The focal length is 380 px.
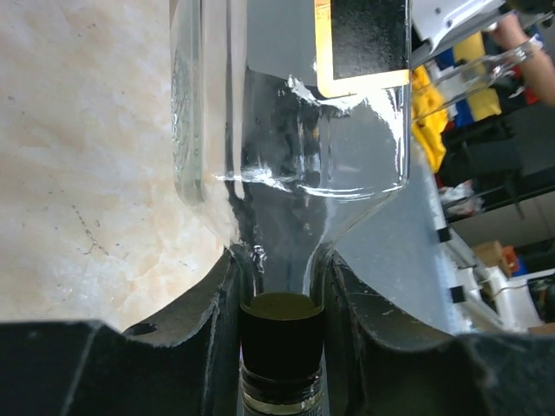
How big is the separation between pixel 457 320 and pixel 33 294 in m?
0.673

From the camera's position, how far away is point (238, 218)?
0.118 metres

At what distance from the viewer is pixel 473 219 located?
158.23 inches

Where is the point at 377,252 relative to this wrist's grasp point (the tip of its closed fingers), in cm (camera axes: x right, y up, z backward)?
(12.9, -3.9, -34.1)

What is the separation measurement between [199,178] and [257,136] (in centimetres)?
2.4

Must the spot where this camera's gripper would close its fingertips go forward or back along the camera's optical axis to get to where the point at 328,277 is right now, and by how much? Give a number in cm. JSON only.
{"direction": "back", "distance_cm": 3.8}

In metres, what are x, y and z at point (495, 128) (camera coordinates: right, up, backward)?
(2.328, 0.846, -3.930)

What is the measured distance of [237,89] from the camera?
11.4 centimetres

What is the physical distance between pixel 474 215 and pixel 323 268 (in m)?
4.423

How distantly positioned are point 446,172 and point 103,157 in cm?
375.5

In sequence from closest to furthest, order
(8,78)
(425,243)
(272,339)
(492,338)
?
(492,338) → (272,339) → (8,78) → (425,243)

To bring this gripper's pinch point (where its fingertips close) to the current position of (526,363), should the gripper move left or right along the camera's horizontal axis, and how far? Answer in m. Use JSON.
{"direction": "right", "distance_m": 0.019}

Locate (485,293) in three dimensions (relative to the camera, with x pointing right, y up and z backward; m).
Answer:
(0.443, -0.182, -0.785)

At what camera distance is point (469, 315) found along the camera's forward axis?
0.705m

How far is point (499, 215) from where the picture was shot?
389.3 centimetres

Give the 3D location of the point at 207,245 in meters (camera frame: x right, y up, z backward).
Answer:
(-0.050, -0.027, -0.270)

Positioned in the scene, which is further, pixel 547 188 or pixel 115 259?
pixel 547 188

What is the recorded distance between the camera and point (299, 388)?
113 millimetres

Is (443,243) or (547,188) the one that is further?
(547,188)

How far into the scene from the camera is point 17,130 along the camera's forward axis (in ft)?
0.637

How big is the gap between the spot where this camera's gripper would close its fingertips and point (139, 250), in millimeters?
115

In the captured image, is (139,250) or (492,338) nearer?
(492,338)

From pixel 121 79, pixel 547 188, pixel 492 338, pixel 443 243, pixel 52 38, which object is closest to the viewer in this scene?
pixel 492 338

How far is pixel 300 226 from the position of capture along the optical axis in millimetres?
117

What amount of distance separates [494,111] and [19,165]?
1.611 meters

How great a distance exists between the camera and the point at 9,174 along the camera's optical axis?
0.604ft

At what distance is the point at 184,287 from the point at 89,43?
0.567 ft
